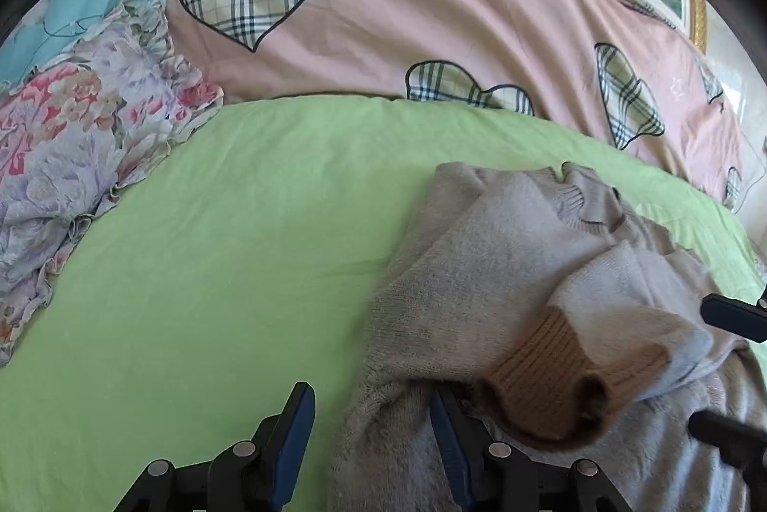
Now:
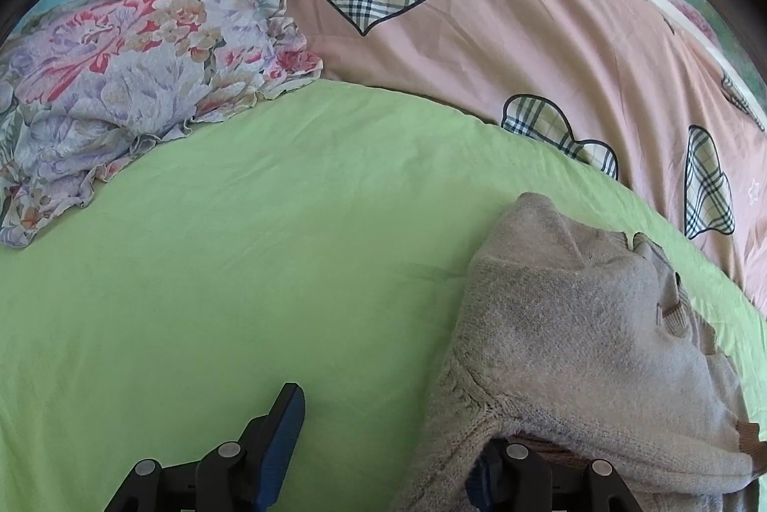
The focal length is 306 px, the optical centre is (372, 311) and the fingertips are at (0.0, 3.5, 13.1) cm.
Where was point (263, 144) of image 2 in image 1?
[189, 189]
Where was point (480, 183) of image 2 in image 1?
[398, 163]
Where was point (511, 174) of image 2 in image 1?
[427, 145]
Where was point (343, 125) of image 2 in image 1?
[258, 147]
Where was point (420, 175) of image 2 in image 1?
[341, 175]
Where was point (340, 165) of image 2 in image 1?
[265, 189]
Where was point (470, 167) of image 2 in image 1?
[386, 151]
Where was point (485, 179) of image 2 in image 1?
[402, 158]
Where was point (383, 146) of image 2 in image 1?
[301, 157]
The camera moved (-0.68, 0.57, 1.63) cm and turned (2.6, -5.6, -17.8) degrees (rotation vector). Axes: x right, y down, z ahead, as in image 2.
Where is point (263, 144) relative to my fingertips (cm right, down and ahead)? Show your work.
Match in image 1: (189, 189)
Lens distortion: too large to triangulate
Estimated depth ≈ 22.4 cm
Right of the camera ≈ -9.4 cm
Down from the camera ≈ -14.5 cm
Offset = (right, down, depth) - fingertips = (-9.4, -14.5, 22.4) - (0.0, 3.5, 13.1) = (-9.4, -18.0, 9.3) cm
Would closing now pinch that exact spot? no
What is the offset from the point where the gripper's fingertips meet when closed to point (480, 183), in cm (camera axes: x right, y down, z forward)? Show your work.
Match in image 1: (398, 163)
Lens distortion: too large to triangulate
Estimated depth ≈ 22.7 cm
Right of the camera ≈ 9.0 cm
Down from the camera ≈ -10.7 cm
Offset = (right, down, depth) - fingertips = (9.0, -10.7, 22.7) - (0.0, 3.5, 13.1) = (9.0, -14.2, 9.6) cm
Would closing now pinch that exact spot? no
